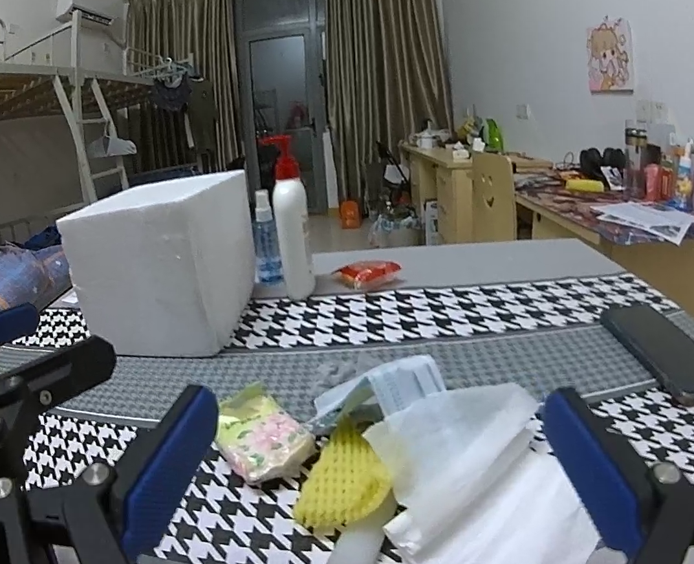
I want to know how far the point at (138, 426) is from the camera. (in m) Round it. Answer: 0.29 m.
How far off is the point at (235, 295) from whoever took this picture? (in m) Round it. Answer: 0.44 m.
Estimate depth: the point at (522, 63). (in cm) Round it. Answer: 191 cm.
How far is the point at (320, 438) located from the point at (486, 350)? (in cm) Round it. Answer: 18 cm.
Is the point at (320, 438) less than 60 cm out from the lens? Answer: Yep.
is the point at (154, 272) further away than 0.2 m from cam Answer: Yep.
